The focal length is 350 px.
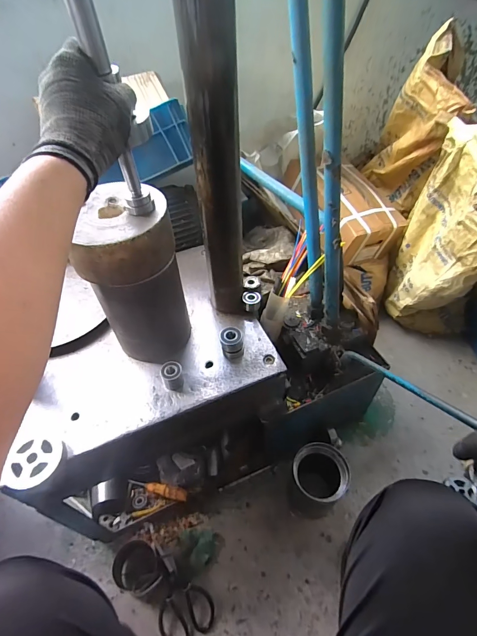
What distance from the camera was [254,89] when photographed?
1037mm

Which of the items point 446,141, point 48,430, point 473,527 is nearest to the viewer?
point 473,527

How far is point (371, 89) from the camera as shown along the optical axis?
3.987 feet

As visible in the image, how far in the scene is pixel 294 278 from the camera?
2.307 ft

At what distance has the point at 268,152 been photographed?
1167 millimetres

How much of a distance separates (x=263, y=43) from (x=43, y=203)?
97.4 centimetres

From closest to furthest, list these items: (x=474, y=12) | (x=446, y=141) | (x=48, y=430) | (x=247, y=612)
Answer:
1. (x=48, y=430)
2. (x=247, y=612)
3. (x=446, y=141)
4. (x=474, y=12)

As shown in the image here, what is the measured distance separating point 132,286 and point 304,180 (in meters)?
0.336

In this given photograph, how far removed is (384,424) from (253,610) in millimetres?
561

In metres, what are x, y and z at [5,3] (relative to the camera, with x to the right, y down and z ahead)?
(-0.483, -0.650, 0.721)

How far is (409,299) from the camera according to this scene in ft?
3.394

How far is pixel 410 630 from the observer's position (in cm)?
36.4

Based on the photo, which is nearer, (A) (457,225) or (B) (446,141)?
(A) (457,225)

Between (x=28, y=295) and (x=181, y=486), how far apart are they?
740 mm

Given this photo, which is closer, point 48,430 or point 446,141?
point 48,430

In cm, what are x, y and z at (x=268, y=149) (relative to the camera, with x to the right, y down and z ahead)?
(9.9, -56.6, 117.0)

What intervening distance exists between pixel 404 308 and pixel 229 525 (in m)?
0.793

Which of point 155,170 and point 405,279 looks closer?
point 155,170

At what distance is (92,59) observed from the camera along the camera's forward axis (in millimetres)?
335

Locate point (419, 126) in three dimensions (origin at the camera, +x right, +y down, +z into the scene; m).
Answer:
(0.504, -0.532, 0.969)

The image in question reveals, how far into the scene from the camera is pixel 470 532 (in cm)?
37.9

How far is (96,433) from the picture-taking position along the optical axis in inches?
20.89

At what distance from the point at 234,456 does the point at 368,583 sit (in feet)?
1.703
